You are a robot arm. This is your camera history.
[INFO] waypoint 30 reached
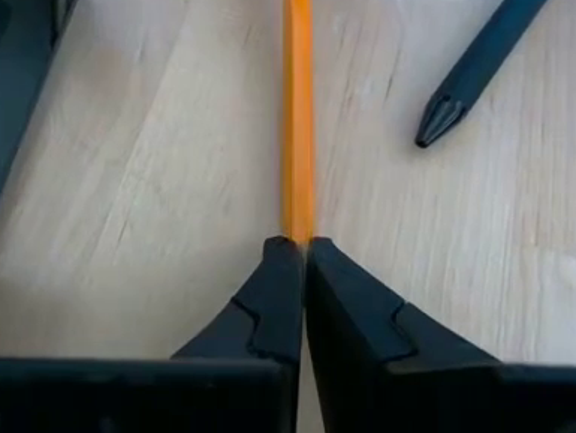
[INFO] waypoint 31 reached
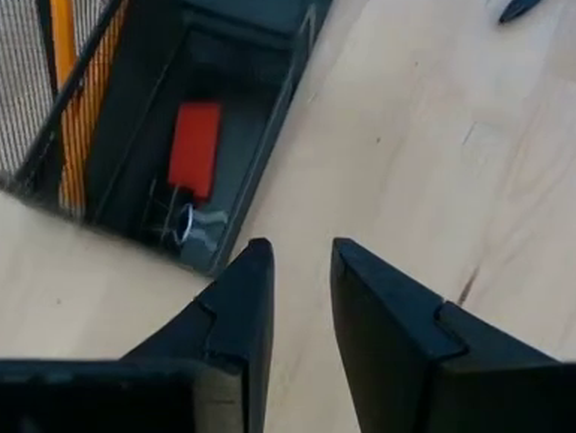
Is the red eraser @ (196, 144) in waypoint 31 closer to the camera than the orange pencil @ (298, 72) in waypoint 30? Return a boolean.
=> False
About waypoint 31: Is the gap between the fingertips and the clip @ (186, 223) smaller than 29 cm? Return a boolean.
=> True
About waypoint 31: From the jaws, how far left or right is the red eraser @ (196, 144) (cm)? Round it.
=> left by 3
